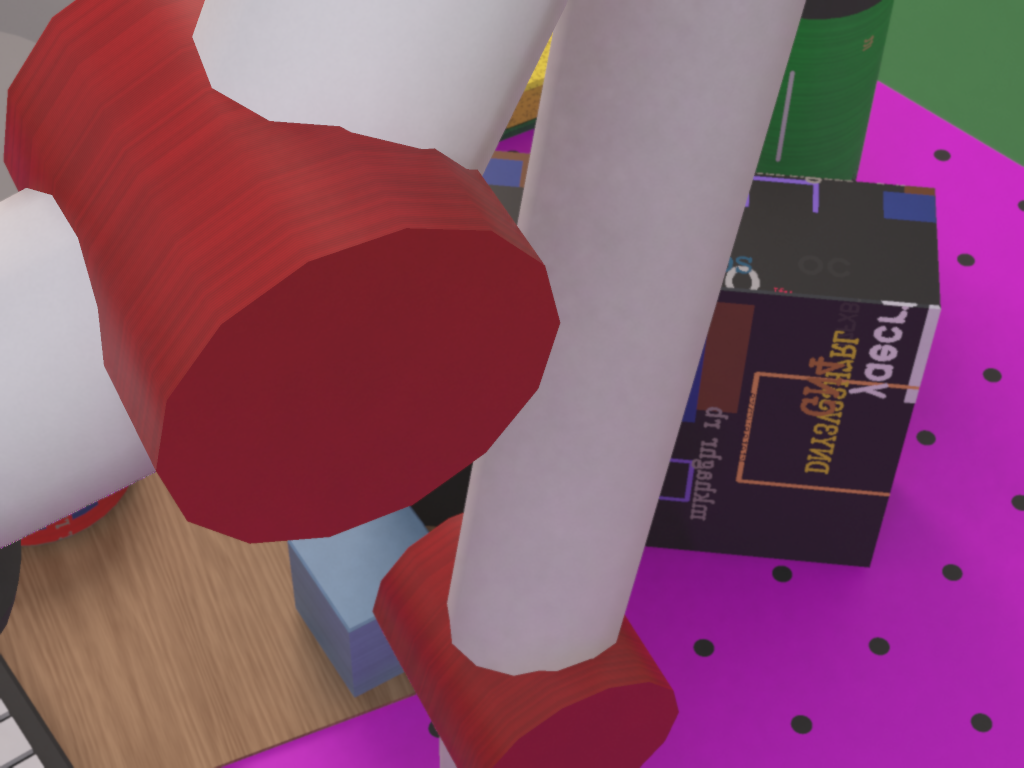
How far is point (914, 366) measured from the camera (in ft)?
2.30

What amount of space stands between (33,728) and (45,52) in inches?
19.11

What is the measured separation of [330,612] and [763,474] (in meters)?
0.17

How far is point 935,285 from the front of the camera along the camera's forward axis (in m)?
0.68

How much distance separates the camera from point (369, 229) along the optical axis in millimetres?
255

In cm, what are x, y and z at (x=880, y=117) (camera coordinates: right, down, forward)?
(18.0, -13.0, 96.9)

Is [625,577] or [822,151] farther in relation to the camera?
[822,151]

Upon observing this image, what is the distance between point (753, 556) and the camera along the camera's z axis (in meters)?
0.80

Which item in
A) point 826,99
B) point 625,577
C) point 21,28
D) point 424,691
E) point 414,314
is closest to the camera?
point 414,314

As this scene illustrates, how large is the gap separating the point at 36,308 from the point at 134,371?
22mm

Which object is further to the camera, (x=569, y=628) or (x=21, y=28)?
(x=21, y=28)

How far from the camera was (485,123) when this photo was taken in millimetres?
278

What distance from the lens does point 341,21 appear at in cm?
26.3

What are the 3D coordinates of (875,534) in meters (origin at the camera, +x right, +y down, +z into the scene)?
(0.142, 0.059, 0.778)

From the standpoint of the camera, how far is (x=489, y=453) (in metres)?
0.47

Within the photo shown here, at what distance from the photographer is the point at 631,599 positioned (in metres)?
0.79

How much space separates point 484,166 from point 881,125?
27.84 inches

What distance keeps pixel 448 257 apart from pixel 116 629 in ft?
1.78

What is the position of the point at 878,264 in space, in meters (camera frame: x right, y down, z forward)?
(0.127, -0.041, 0.688)

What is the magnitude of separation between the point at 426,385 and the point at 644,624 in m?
0.51

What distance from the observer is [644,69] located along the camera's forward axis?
1.220 feet

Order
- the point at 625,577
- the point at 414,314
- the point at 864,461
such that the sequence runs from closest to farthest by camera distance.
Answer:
the point at 414,314, the point at 625,577, the point at 864,461

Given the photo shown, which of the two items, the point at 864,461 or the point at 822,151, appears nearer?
the point at 864,461
